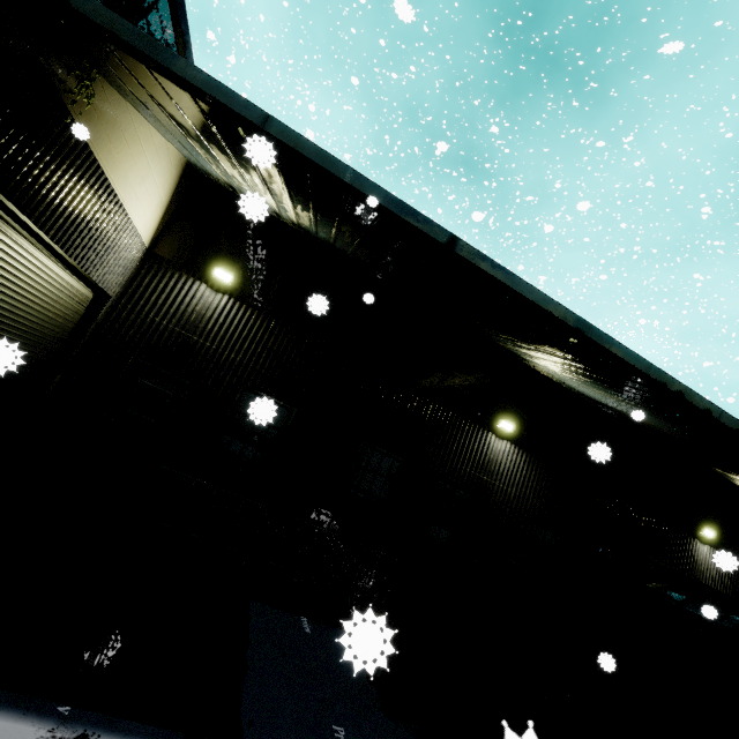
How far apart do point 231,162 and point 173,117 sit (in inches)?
40.4

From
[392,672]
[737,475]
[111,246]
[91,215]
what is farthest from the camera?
[737,475]

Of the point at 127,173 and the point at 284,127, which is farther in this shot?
the point at 127,173

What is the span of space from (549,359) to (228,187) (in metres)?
9.04

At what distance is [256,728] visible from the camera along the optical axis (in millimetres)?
3537

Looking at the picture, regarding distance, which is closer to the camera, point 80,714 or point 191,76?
point 80,714

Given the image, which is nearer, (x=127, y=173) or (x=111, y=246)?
(x=127, y=173)

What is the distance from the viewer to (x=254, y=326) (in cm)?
965

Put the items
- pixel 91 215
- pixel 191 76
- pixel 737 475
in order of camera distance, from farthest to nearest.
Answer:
pixel 737 475
pixel 91 215
pixel 191 76

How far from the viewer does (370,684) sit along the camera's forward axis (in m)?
5.14

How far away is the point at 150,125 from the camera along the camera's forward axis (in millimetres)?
6855

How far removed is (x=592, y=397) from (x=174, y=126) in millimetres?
12121

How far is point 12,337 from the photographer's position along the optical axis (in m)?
6.45

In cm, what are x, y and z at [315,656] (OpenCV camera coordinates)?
(-76, 408, 525)

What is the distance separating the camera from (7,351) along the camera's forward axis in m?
1.73

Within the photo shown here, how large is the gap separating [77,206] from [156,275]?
9.93ft

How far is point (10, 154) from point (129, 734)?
6.33 m

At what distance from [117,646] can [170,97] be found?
233 inches

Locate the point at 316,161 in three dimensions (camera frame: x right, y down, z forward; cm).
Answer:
(-58, -232, 411)

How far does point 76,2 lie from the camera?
3.53 metres

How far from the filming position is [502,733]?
16.3ft

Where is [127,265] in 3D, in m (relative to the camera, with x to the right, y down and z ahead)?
(-5.59, -2.41, 8.54)

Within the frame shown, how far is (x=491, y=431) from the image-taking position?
11.5m
